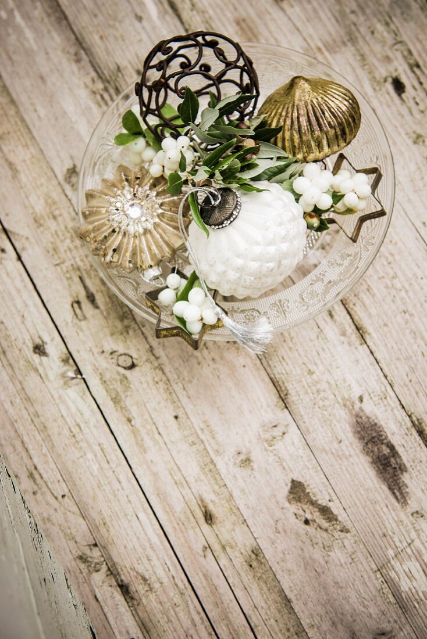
the textured white ornament located at (253,244) depth estimate: 38.3 cm.
the glass cake stand located at (321,249) depth from viewpoint: 47.4 cm.
measured depth of the openwork metal sphere located at (194,72): 38.3 cm.
